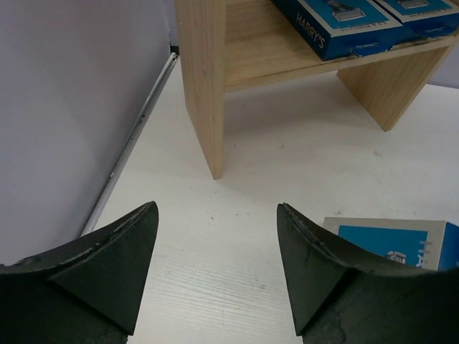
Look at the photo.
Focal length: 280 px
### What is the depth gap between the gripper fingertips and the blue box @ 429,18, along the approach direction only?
329 mm or so.

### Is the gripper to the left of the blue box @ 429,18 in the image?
yes

